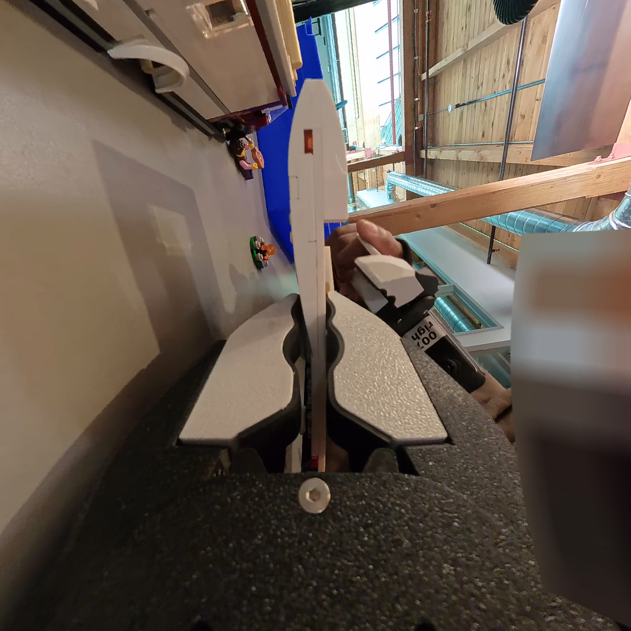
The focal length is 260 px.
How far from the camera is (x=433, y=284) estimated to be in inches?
8.94

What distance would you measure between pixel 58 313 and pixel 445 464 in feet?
0.33

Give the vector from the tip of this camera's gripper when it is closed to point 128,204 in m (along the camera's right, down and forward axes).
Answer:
(-0.070, -0.032, -0.043)

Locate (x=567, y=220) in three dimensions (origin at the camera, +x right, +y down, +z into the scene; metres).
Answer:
(1.867, -0.706, 1.964)

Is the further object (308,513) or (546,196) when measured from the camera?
(546,196)

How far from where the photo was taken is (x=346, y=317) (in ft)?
0.35

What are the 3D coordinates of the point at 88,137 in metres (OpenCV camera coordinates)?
(-0.075, -0.059, 0.088)

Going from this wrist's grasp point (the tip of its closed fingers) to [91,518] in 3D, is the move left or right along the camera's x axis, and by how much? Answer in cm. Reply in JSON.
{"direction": "left", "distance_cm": 4.2}

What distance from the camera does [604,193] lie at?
1.69m

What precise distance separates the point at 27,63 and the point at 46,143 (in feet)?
0.07

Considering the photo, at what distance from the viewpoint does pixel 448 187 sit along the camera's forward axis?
382.4 cm

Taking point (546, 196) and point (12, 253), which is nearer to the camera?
point (12, 253)

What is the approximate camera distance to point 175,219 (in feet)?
0.43

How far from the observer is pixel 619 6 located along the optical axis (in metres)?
1.42

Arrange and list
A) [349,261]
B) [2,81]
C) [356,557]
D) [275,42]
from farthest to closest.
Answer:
[349,261], [275,42], [2,81], [356,557]

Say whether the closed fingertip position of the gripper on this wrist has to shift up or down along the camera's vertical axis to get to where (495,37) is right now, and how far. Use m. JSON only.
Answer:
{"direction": "up", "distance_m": 3.350}

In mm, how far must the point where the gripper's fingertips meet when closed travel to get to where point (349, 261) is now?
107

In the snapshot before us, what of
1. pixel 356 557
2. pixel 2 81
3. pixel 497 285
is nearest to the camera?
pixel 356 557

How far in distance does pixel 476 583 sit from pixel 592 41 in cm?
264.2

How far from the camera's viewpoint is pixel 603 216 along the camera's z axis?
7.120 ft

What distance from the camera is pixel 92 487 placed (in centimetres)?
7.0

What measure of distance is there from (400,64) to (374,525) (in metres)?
6.88

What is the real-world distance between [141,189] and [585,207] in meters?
3.77

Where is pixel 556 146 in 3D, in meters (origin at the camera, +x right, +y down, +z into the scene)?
(1.586, -1.111, 1.740)

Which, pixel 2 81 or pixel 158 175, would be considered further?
pixel 158 175

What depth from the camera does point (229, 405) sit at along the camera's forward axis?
7.1 centimetres

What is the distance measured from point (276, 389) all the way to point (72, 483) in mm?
54
